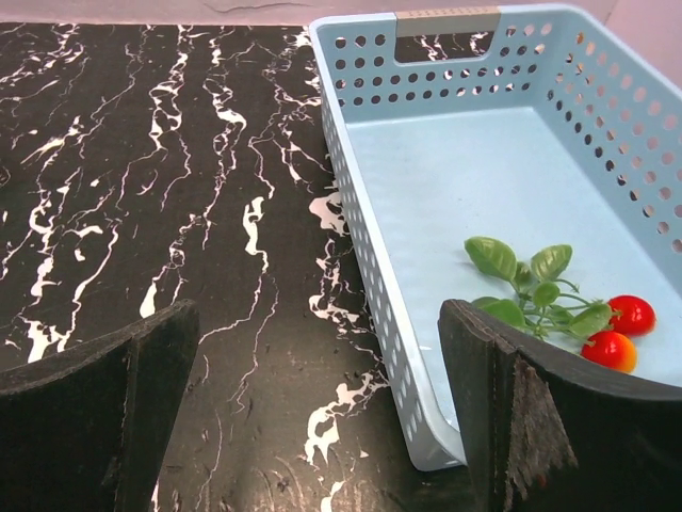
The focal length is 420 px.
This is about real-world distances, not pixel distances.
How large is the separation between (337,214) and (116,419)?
21.7 cm

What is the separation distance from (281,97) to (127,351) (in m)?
0.33

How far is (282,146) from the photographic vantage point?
1.105ft

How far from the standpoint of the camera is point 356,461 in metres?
0.20

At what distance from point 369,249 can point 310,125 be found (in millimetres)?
198

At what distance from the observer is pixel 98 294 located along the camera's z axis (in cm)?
24.7

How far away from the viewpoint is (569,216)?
0.971 feet

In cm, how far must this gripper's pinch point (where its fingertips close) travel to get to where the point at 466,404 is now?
5.8

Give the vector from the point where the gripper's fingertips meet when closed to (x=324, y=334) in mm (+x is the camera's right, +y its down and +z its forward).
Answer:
(-2, 25, 88)

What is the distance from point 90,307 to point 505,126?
1.110ft

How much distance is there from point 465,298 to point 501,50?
0.21m

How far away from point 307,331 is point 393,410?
0.209 ft

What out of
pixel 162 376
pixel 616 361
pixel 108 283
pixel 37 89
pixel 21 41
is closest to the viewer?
pixel 162 376

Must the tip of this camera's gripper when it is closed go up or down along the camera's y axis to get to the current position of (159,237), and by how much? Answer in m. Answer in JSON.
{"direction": "up", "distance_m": 0.032}

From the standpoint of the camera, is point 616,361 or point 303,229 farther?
point 303,229

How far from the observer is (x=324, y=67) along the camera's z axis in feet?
0.83

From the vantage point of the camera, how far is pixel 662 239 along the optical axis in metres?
0.27

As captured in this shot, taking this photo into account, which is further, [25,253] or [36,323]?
[25,253]

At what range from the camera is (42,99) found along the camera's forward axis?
0.36 meters

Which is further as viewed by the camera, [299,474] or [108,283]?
[108,283]

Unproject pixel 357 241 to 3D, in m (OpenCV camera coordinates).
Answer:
(0.009, -0.010, 0.236)

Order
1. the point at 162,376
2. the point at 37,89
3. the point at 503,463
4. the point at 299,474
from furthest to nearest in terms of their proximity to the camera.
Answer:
the point at 37,89 > the point at 299,474 > the point at 162,376 > the point at 503,463

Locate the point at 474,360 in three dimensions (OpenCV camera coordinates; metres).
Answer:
(0.036, 0.027, 0.114)

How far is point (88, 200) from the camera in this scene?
0.29 meters

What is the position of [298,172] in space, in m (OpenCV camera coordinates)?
(-0.033, -0.066, 0.319)

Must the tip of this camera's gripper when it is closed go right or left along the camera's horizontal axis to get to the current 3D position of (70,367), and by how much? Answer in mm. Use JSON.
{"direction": "left", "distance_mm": 47}

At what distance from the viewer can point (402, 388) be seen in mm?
183
